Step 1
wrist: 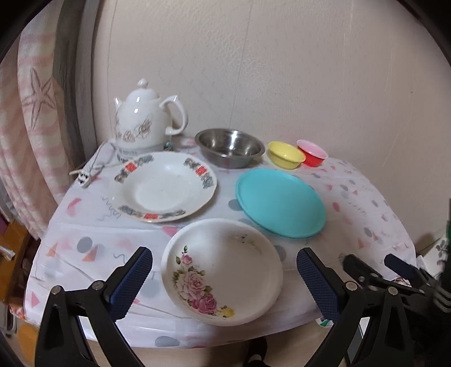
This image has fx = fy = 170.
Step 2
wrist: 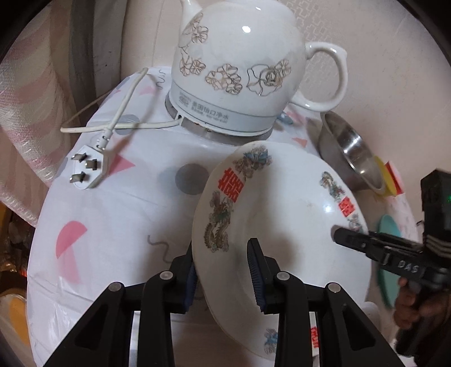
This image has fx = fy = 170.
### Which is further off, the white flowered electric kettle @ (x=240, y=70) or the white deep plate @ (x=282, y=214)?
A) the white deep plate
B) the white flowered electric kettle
A

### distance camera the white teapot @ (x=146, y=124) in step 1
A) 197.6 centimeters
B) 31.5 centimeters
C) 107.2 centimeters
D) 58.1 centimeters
B

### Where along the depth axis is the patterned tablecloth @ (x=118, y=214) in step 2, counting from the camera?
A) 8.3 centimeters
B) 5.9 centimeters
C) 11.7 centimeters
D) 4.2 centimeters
C

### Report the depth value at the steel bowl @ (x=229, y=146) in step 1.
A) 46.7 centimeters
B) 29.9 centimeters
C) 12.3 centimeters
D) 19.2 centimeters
A

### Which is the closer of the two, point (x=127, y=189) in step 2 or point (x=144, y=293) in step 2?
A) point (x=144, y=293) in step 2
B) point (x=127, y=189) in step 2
A

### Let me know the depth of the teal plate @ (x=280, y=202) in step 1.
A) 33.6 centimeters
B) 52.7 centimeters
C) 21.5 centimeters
A

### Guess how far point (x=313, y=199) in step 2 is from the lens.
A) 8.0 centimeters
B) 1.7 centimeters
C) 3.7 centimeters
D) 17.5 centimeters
D

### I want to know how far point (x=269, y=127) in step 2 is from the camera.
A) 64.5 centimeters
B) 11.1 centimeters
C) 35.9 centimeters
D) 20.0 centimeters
D

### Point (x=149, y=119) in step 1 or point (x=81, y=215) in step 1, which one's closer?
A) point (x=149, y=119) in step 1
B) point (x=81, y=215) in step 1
B

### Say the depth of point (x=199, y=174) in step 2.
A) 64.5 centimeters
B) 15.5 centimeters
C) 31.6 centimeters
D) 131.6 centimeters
B

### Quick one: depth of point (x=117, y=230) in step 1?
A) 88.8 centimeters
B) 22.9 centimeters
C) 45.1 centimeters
B

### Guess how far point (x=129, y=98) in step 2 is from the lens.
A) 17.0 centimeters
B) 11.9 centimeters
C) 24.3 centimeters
B

